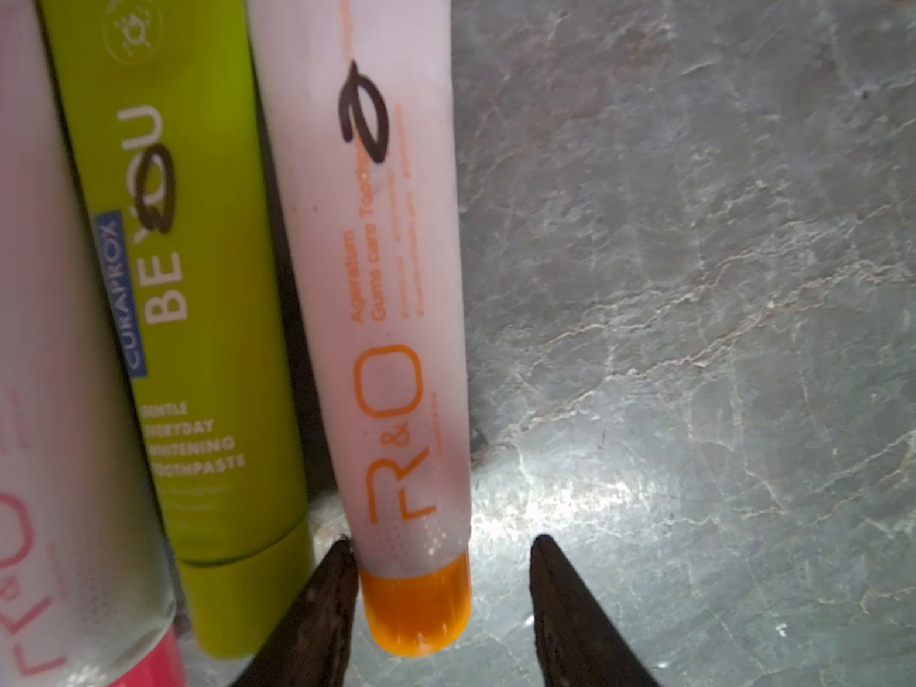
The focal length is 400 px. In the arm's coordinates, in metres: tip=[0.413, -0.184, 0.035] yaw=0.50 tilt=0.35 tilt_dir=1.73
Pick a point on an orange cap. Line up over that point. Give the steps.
Orange cap: at (414, 604)
Spot straight below the gripper: (443, 556)
Gap right in the image ≈ -0.007 m
Gap up in the image ≈ -0.005 m
Image right, in the arm's axes = (cos(yaw), sin(yaw)) = (cos(0.50), sin(0.50)) = (0.878, 0.479)
Image up, in the arm's axes = (-sin(yaw), cos(yaw)) = (-0.479, 0.878)
Move = gap right × image right + gap up × image up = -0.007 × (0.878, 0.479) + (-0.005) × (-0.479, 0.878) = (-0.004, -0.008) m
New position = tip + move = (0.413, -0.184) + (-0.004, -0.008) = (0.409, -0.192) m
Distance to move = √((-0.004)² + (-0.008)²) = 0.009 m
Lined up already (within 0.02 m)? 0.009 < 0.02, so yes
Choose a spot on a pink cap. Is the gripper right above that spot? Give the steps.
Pink cap: at (160, 666)
Spot straight below the gripper: (443, 556)
Gap right in the image ≈ -0.069 m
Gap up in the image ≈ -0.027 m
Image right, in the arm's axes = (cos(yaw), sin(yaw)) = (cos(0.50), sin(0.50)) = (0.878, 0.479)
Image up, in the arm's axes = (-sin(yaw), cos(yaw)) = (-0.479, 0.878)
Move = gap right × image right + gap up × image up = -0.069 × (0.878, 0.479) + (-0.027) × (-0.479, 0.878) = (-0.048, -0.057) m
New position = tip + move = (0.413, -0.184) + (-0.048, -0.057) = (0.365, -0.241) m
Distance to move = √((-0.048)² + (-0.057)²) = 0.075 m
Lined up (within 0.02 m)? 0.075 ≥ 0.02, so no
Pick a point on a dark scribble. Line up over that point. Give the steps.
Dark scribble: at (368, 116)
Spot straight below the gripper: (443, 556)
Gap right in the image ≈ -0.015 m
Gap up in the image ≈ 0.091 m
Image right, in the arm's axes = (cos(yaw), sin(yaw)) = (cos(0.50), sin(0.50)) = (0.878, 0.479)
Image up, in the arm's axes = (-sin(yaw), cos(yaw)) = (-0.479, 0.878)
Move = gap right × image right + gap up × image up = -0.015 × (0.878, 0.479) + 0.091 × (-0.479, 0.878) = (-0.057, 0.073) m
New position = tip + move = (0.413, -0.184) + (-0.057, 0.073) = (0.356, -0.111) m
Distance to move = √((-0.057)² + 0.073²) = 0.093 m
Lined up already (within 0.02 m)? 0.093 ≥ 0.02, so no
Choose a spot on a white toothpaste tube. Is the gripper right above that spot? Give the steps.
White toothpaste tube: at (371, 258)
Spot straight below the gripper: (443, 556)
Gap right in the image ≈ -0.016 m
Gap up in the image ≈ 0.065 m
Image right, in the arm's axes = (cos(yaw), sin(yaw)) = (cos(0.50), sin(0.50)) = (0.878, 0.479)
Image up, in the arm's axes = (-sin(yaw), cos(yaw)) = (-0.479, 0.878)
Move = gap right × image right + gap up × image up = -0.016 × (0.878, 0.479) + 0.065 × (-0.479, 0.878) = (-0.045, 0.049) m
New position = tip + move = (0.413, -0.184) + (-0.045, 0.049) = (0.368, -0.135) m
Distance to move = √((-0.045)² + 0.049²) = 0.067 m
Lined up (within 0.02 m)? 0.067 ≥ 0.02, so no
